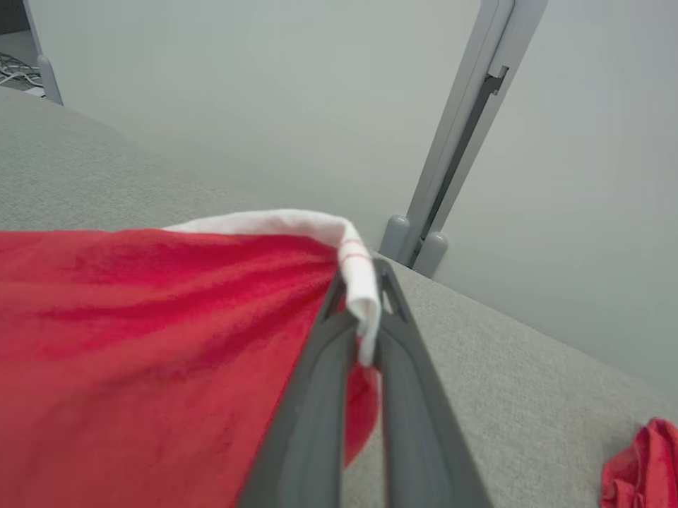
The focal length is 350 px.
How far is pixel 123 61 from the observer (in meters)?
0.74

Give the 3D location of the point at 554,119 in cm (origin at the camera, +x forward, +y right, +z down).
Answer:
(40.9, 27.3, -17.2)

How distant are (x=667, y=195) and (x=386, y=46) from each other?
41.4 cm

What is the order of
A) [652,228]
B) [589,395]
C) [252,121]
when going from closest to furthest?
[589,395] < [652,228] < [252,121]

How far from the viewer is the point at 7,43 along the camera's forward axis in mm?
1513

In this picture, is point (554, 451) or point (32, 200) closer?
point (554, 451)

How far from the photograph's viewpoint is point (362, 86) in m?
0.51

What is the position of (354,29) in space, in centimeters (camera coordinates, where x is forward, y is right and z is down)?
(47.4, 2.2, -31.7)

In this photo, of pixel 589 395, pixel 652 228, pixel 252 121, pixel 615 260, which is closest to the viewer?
pixel 589 395

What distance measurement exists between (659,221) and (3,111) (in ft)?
2.67

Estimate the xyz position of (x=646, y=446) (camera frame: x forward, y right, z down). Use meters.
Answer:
(0.183, 0.182, 0.115)

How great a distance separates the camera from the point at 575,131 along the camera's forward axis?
0.40 m

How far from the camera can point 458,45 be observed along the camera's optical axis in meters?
0.42

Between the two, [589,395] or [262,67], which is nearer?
[589,395]

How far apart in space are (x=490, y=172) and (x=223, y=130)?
51.7 cm

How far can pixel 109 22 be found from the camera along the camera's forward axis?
69.9cm

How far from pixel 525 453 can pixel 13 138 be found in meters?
0.53

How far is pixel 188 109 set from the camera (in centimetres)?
71.8

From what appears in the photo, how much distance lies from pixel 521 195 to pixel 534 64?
17.2 cm

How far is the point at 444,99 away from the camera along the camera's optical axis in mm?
464

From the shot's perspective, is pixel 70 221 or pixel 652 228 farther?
pixel 652 228

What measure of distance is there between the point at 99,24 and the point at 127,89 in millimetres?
128

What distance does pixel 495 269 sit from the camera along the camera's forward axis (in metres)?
0.56
